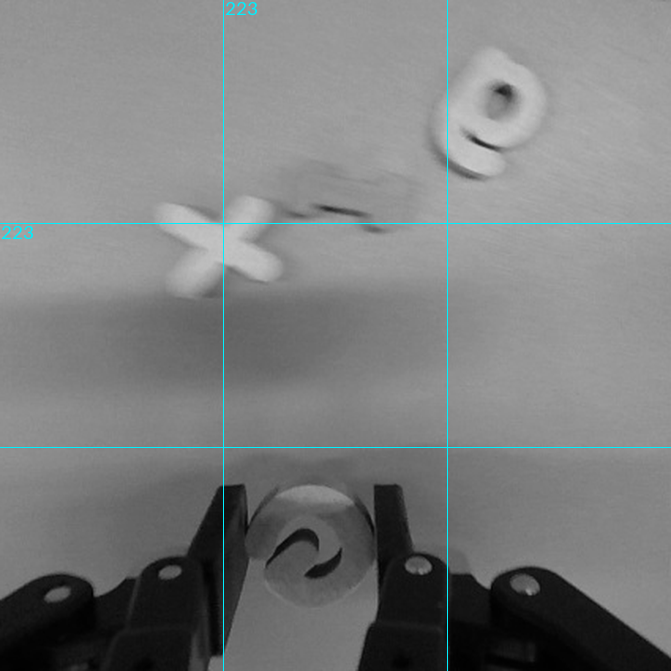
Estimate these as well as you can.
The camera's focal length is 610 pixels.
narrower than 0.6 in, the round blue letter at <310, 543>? no
